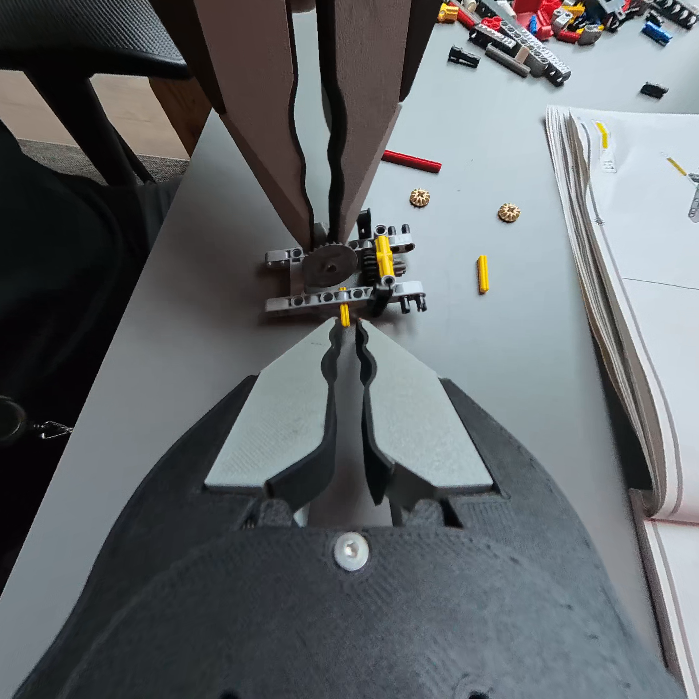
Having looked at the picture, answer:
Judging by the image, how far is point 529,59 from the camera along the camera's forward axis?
0.225 metres

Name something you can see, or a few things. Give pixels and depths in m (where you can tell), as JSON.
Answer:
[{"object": "protruding yellow axle", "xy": [344, 314]}, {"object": "loose yellow pin", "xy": [482, 274], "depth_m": 0.171}, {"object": "grey table", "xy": [189, 340], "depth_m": 0.163}]

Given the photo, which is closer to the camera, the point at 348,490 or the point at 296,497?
the point at 296,497

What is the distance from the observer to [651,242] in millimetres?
174

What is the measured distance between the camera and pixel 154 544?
54 mm

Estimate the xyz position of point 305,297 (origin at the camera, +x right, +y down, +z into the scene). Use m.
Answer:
(-0.023, -0.028, 0.158)

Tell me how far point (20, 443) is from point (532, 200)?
357 millimetres

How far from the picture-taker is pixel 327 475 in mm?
78

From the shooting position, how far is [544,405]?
0.153 meters

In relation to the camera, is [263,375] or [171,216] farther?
[171,216]

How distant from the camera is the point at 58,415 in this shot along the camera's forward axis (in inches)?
7.73

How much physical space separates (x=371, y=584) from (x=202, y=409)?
132mm

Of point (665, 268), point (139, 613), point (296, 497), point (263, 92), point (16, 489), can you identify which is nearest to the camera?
point (139, 613)

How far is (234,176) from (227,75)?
119 millimetres

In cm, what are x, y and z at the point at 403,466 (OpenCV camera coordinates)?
(1.3, 2.7, 6.8)

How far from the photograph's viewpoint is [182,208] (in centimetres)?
18.9

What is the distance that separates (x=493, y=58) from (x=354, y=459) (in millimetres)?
320

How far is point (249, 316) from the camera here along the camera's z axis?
16.7 centimetres
